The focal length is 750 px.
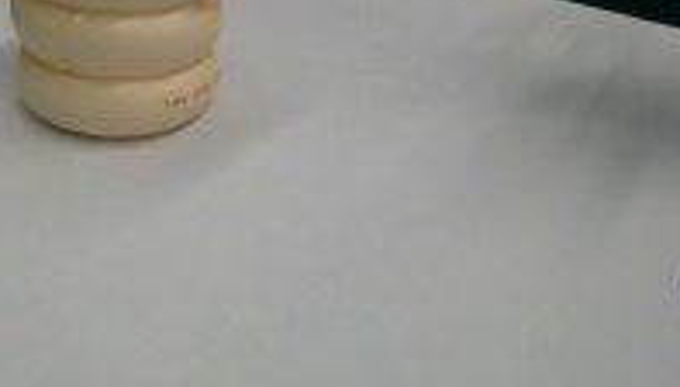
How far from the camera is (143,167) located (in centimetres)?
33.9

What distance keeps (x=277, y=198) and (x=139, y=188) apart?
2.41 inches

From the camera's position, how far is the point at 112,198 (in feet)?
1.039

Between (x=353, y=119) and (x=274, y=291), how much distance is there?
14.3cm

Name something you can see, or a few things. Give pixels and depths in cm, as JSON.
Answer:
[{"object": "cup", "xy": [115, 8], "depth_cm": 31.1}]

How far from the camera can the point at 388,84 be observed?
44.6 centimetres

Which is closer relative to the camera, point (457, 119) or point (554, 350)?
point (554, 350)

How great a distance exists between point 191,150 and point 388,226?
10.1 cm

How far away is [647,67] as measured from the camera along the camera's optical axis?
1.699 feet

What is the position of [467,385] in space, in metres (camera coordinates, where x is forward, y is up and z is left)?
(0.267, -0.064, -0.042)

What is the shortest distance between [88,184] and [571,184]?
23.1 cm

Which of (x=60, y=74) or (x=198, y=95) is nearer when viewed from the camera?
(x=60, y=74)

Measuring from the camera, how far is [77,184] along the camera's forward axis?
32.2cm

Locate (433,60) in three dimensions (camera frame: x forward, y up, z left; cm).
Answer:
(48.2, 8.6, -5.9)

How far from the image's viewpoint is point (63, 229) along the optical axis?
29.5cm

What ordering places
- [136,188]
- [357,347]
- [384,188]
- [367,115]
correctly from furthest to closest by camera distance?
[367,115] → [384,188] → [136,188] → [357,347]

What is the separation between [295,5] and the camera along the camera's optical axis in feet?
1.735

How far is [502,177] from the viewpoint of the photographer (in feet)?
1.242
